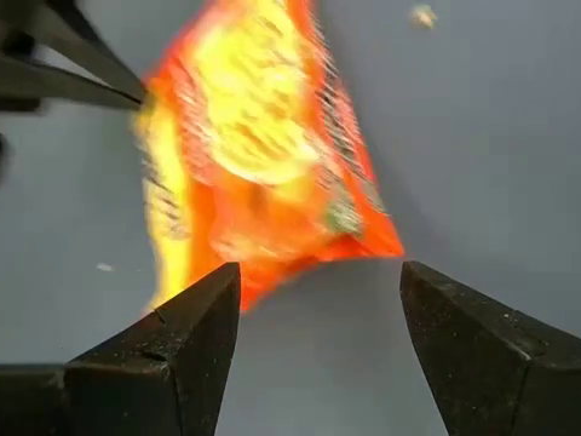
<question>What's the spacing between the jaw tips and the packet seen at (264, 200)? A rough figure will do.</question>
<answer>5 cm</answer>
